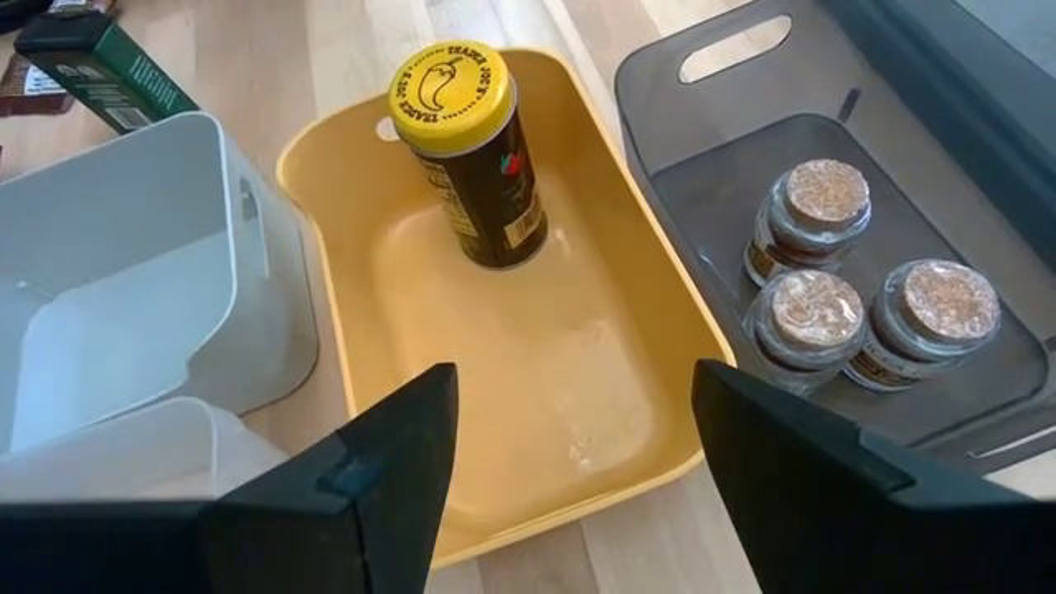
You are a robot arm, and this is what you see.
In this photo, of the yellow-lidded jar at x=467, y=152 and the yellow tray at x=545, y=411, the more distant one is the yellow tray.
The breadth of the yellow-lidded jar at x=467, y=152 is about 4 cm.
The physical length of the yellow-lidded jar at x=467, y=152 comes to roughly 11 cm.
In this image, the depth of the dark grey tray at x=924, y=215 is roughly 27 cm.
